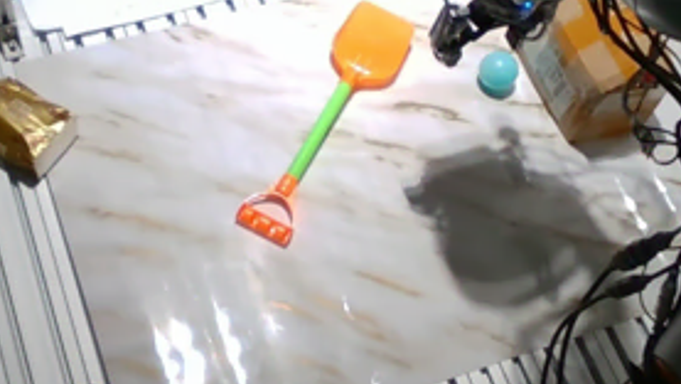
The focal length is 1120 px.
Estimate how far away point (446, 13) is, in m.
1.239
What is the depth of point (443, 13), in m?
1.243
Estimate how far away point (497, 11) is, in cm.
121.1
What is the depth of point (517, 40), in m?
1.337
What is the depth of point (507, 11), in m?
1.206
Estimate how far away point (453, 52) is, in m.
1.296
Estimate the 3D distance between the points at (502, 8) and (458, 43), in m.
0.086
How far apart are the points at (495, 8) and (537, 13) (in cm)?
11.8
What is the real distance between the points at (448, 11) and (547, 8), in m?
0.127
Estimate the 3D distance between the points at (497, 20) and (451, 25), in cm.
5.5
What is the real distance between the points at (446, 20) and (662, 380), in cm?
48.2
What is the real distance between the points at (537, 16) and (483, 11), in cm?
10.5
